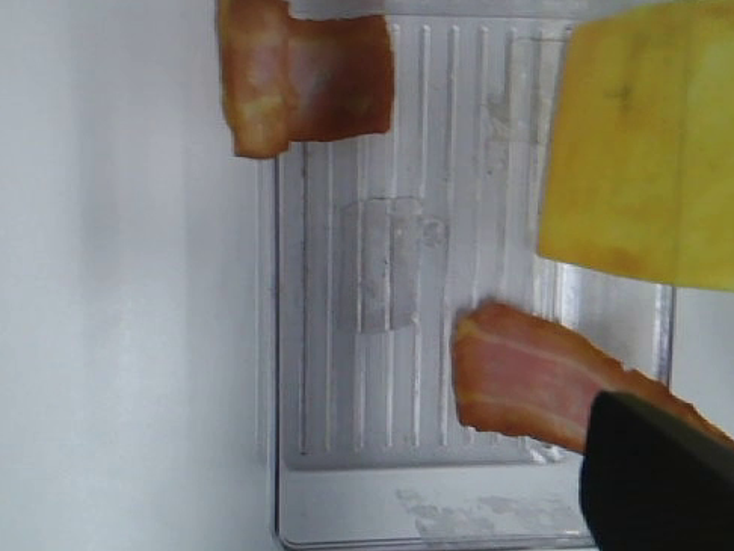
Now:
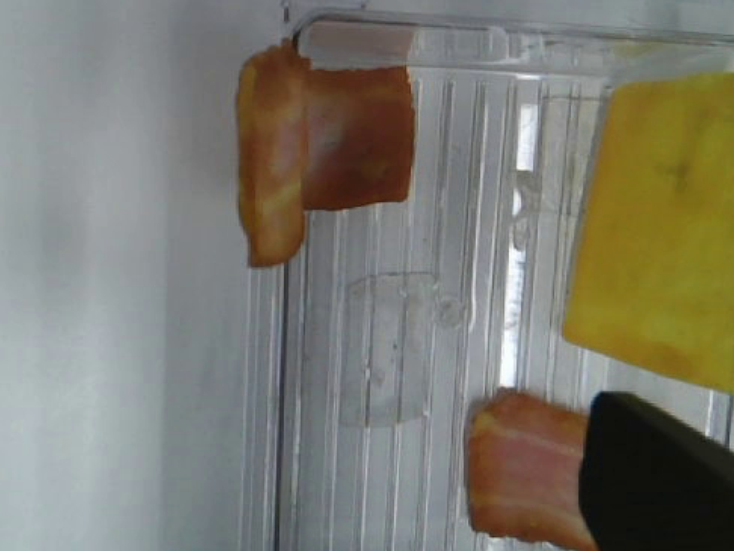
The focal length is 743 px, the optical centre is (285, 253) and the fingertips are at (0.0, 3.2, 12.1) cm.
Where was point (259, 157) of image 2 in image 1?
[238, 68]
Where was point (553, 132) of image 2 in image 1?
[520, 70]
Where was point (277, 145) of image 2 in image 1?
[254, 61]
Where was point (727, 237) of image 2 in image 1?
[663, 148]
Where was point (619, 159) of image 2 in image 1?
[576, 89]
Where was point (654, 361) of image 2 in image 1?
[609, 264]
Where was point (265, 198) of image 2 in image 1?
[245, 102]
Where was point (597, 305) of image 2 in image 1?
[562, 221]
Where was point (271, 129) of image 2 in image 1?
[247, 47]
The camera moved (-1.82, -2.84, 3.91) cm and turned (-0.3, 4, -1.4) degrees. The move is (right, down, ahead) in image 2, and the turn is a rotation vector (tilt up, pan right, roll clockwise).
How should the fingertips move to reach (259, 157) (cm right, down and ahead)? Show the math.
In image 1: (238, 68)
Lens distortion: small
With the camera's turn undone = (238, 68) rotated by (0.3, -4, 1.4) degrees = (190, 61)
Parallax in y = 61 − 157 = -96 px
Pixels from centre = 61 − 253 = -192 px
Depth = (focal length × move down − pixels from centre × move ahead) / parallax = (743 × (-2.84) − (-192) × 3.91) / (-96) = (-2110.12 − (-750.72)) / (-96) = -1359.4 / (-96) = 14.2 cm
Right of the camera = (x − centre x) × depth / focal length = (259 − 285) × 14.2 / 743 = -0.5 cm
Down from the camera = (y − centre y) × depth / focal length = (157 − 253) × 14.2 / 743 = -1.8 cm
From the fingertips = (right, down, depth) − fingertips = (-0.5, -1.8, 14.2) − (0.0, 3.2, 12.1) = (-0.5, -5.0, 2.1) cm
Between the fingers? no
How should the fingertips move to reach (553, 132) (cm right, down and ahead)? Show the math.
In image 1: (520, 70)
Lens distortion: small
With the camera's turn undone = (520, 70) rotated by (0.3, -4, 1.4) degrees = (469, 75)
Parallax in x = 469 − 553 = -84 px
Pixels from centre = 469 − 285 = 184 px
Depth = (focal length × move right − pixels from centre × move ahead) / parallax = (743 × (-1.82) − 184 × 3.91) / (-84) = (-1352.26 − 719.44) / (-84) = -2071.7 / (-84) = 24.7 cm
Right of the camera = (x − centre x) × depth / focal length = (553 − 285) × 24.7 / 743 = 8.9 cm
Down from the camera = (y − centre y) × depth / focal length = (132 − 253) × 24.7 / 743 = -4.0 cm
From the fingertips = (right, down, depth) − fingertips = (8.9, -4.0, 24.7) − (0.0, 3.2, 12.1) = (8.9, -7.2, 12.6) cm
Between the fingers? no
